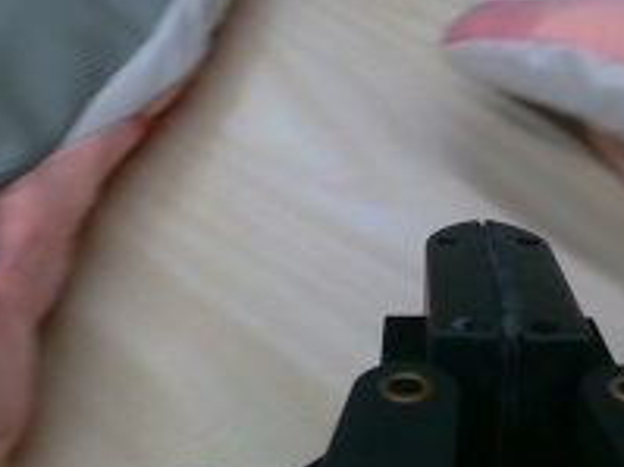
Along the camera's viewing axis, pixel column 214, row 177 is 198 mm out.
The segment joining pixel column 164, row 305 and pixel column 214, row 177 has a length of 39 mm.
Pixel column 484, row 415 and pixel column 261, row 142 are 138 mm apart.
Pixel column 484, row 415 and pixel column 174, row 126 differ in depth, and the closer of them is pixel column 484, row 415.
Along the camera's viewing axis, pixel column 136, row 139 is 194 mm out.
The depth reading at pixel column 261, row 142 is 201 mm.
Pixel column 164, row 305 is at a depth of 182 mm.
